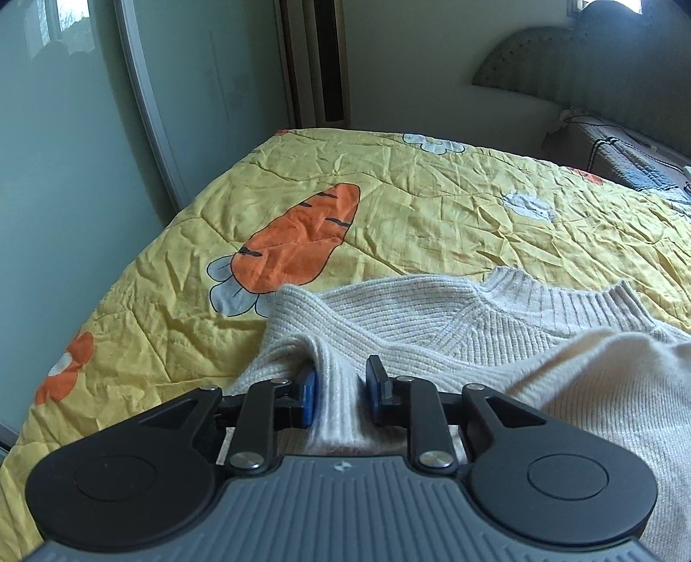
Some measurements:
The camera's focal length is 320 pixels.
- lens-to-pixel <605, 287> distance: 25 centimeters
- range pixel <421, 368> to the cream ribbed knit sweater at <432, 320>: 5 centimeters
